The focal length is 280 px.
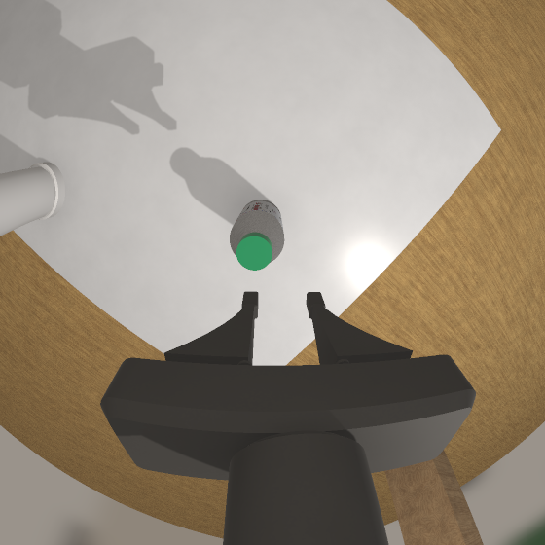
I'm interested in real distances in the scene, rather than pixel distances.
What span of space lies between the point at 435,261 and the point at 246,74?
4.298 ft

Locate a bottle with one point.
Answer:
[255,242]

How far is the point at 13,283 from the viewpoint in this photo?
4.309ft

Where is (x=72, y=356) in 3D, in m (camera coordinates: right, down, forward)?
(-1.361, 0.573, 1.521)

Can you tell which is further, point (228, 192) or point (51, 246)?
point (51, 246)

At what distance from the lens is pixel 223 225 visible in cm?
35.8

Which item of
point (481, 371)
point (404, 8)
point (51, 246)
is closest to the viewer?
point (51, 246)

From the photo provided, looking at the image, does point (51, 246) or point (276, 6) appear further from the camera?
point (51, 246)

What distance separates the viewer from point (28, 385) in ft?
5.597

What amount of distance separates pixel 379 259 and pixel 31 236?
22.32 inches

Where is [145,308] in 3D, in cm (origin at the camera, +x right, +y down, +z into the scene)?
(-19.8, 5.5, 40.7)

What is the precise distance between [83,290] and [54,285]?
1340 millimetres

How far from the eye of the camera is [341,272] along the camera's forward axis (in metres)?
0.384

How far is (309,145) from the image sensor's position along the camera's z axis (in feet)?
1.047

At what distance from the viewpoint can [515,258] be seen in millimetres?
1247

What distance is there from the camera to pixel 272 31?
259mm

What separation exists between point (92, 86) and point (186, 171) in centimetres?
20.1

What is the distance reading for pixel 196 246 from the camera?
369 mm
